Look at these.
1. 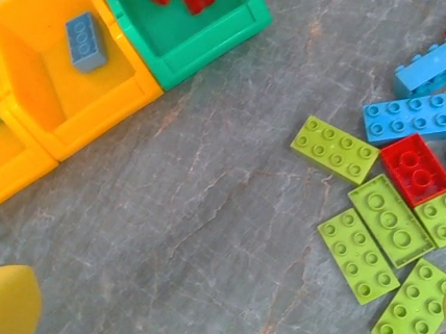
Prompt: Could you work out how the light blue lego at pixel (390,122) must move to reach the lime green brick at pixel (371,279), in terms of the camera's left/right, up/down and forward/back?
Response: 0.024 m left; 0.114 m down; 0.029 m back.

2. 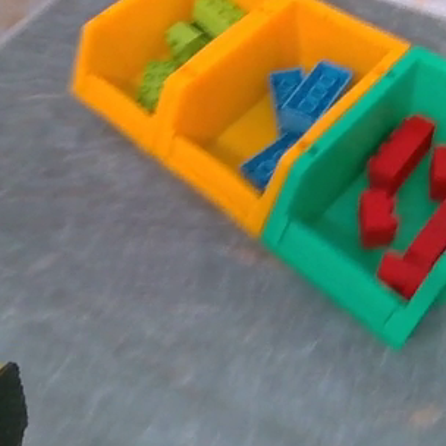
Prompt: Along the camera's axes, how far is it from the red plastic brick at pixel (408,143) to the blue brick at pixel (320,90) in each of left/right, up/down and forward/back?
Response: 0.064 m left; 0.044 m up; 0.027 m forward.

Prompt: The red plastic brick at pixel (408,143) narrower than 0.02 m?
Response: No.

